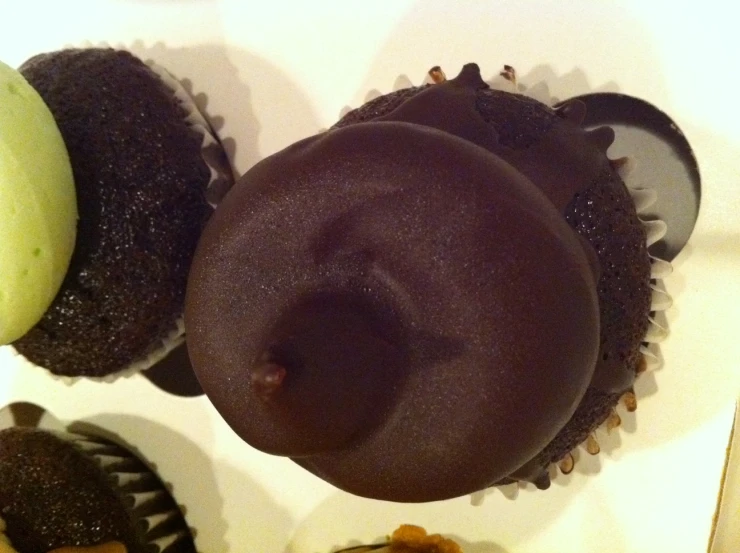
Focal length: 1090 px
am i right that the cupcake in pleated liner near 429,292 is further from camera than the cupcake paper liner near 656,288 No.
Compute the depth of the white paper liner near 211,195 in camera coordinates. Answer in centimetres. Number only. 21.9
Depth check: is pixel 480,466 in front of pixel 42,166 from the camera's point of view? Yes.
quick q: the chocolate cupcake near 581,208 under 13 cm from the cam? No.
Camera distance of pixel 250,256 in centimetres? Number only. 16.7
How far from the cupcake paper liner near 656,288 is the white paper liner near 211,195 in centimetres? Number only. 9.0
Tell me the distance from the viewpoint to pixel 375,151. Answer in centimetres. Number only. 16.3
